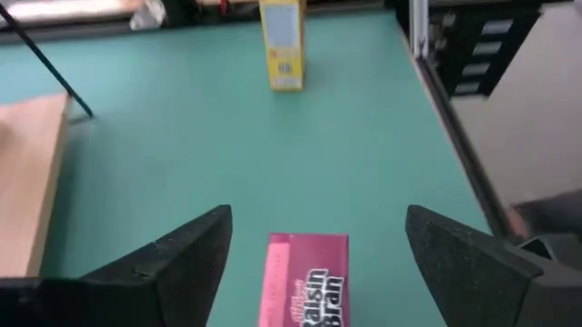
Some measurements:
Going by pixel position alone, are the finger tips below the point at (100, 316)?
No.
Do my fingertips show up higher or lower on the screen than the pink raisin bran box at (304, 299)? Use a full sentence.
The fingertips are higher in the 2D image.
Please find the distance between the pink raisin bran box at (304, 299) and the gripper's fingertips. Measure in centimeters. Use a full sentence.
Measured at the fingertips, my distance to the pink raisin bran box at (304, 299) is 4.4 centimeters.
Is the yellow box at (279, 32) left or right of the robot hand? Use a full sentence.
The lateral correction needed for the yellow box at (279, 32) is to the left.
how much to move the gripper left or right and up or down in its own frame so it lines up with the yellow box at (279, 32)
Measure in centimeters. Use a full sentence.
In the gripper's frame, pointing the fingers straight at the yellow box at (279, 32) calls for a shift of 2.7 centimeters to the left and 8.4 centimeters up.
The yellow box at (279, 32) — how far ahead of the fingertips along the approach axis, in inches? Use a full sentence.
Depth-wise, along the approach, the yellow box at (279, 32) lies in front of the fingers by 10.2 inches.
